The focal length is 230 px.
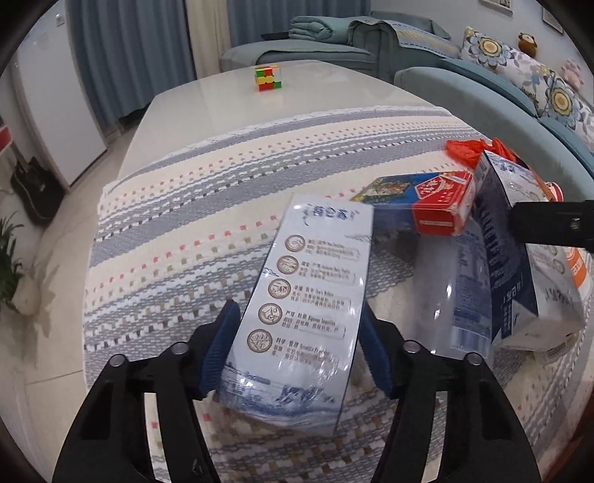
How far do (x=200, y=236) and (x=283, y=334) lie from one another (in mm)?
122

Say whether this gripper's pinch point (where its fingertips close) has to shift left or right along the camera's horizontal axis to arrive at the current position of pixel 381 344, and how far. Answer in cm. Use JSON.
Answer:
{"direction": "right", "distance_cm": 3.3}

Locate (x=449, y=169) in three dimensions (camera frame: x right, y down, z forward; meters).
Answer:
(0.194, -0.096, 0.231)

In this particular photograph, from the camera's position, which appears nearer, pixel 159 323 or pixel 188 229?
pixel 159 323

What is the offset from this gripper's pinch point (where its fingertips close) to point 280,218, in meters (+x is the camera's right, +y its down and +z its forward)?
(-0.014, -0.058, 0.059)

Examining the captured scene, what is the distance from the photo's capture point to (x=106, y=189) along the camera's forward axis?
0.241 meters

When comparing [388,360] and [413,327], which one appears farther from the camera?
[413,327]

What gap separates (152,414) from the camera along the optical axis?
3.74 inches

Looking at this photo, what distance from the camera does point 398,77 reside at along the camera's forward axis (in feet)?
2.885

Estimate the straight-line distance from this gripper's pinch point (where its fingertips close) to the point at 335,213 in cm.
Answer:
6.0

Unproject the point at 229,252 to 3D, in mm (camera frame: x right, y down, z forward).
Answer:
(-51, 5, 170)

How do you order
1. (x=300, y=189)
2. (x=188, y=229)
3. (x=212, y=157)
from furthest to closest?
(x=212, y=157)
(x=300, y=189)
(x=188, y=229)

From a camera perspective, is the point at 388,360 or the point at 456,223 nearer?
the point at 388,360

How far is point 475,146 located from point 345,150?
7.84 inches

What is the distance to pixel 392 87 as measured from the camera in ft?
1.581

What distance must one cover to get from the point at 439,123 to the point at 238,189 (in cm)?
39.6

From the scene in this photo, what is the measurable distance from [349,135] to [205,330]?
289 mm

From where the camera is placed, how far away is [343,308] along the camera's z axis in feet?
0.338

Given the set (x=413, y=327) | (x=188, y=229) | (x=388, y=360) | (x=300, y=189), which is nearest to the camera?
(x=388, y=360)

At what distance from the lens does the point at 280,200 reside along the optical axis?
8.00 inches

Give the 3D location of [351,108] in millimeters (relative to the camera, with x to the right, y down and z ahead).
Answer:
(97, -245, 348)

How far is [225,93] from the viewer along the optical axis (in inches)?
18.10

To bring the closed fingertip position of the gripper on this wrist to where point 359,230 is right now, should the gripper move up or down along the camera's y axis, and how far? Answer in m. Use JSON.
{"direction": "up", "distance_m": 0.044}

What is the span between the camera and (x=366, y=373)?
0.115 m

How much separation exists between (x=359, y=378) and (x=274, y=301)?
6.9 cm

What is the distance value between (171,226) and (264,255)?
100 mm

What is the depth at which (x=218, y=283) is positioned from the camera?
0.154 meters
